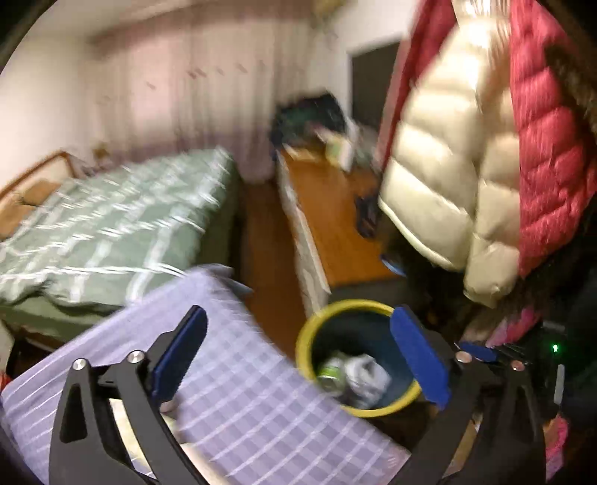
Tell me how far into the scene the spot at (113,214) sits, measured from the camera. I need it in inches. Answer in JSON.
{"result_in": 38.4}
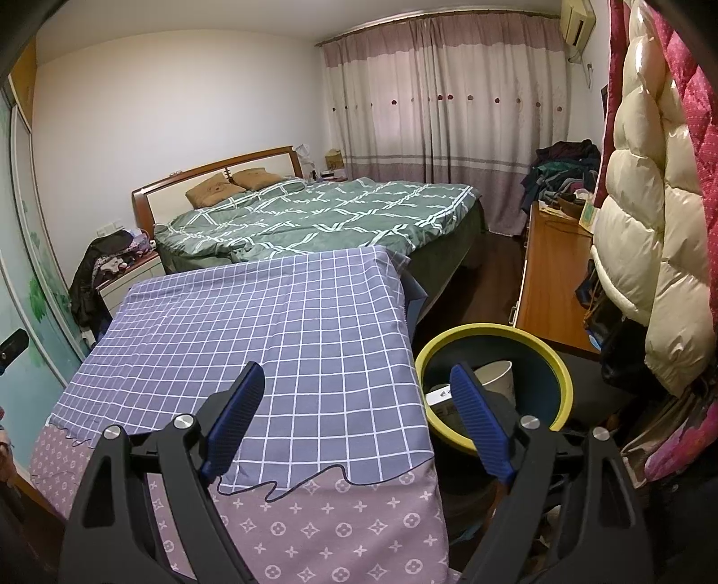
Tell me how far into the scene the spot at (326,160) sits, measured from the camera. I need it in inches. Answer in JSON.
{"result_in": 133.8}
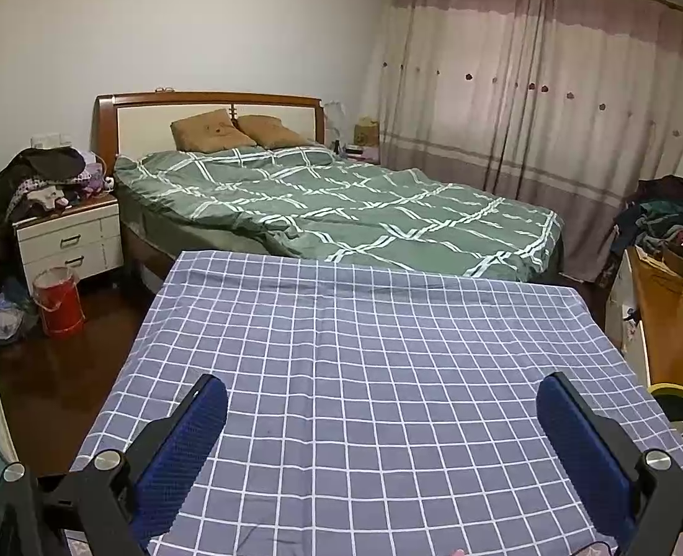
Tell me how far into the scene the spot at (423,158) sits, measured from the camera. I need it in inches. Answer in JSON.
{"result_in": 128.5}
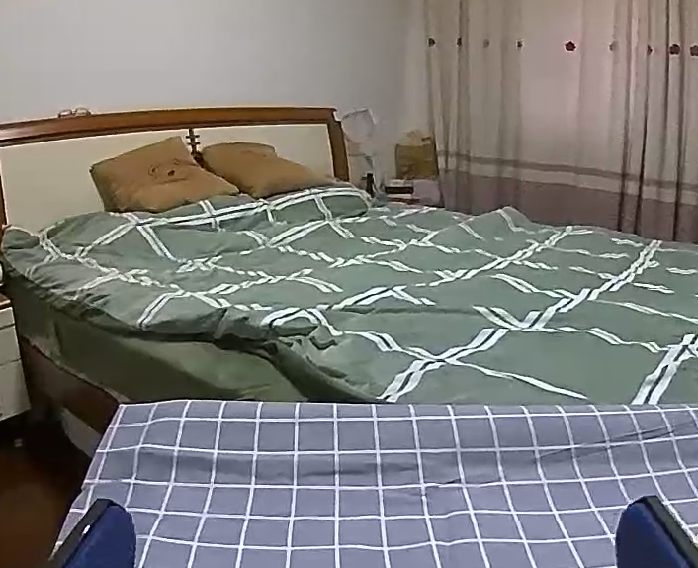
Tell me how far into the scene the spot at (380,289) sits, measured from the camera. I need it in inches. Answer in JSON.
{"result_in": 54.7}
